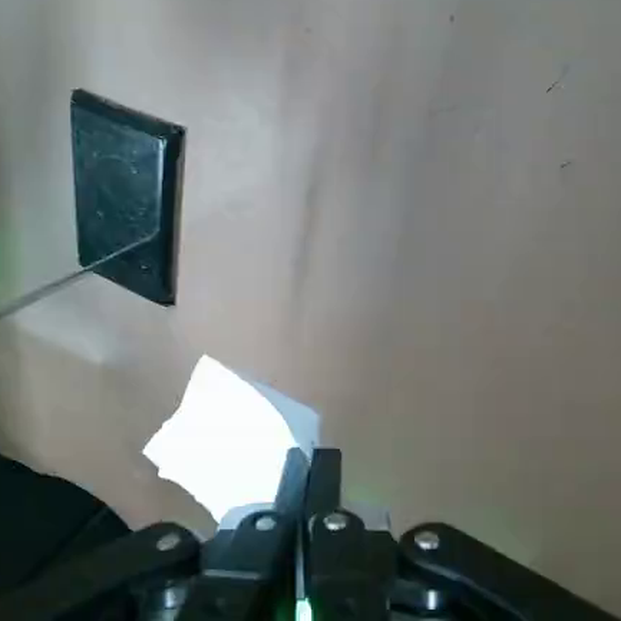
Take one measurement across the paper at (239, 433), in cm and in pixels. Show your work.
True span ≈ 4.1 cm
Endpoints: (197, 501), (268, 387)
Span in the image = √((268 - 197)² + (501 - 387)²) = 134 px
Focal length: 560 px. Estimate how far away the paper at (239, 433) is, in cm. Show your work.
Depth = focal length × true span / span in the image = 560 × 4.1 / 134 = 17.1 cm
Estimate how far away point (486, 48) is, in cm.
39.0
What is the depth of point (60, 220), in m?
0.654
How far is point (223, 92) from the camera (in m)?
0.493
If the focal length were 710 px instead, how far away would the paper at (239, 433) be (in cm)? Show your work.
Depth = focal length × true span / span in the image = 710 × 4.1 / 134 = 21.7 cm
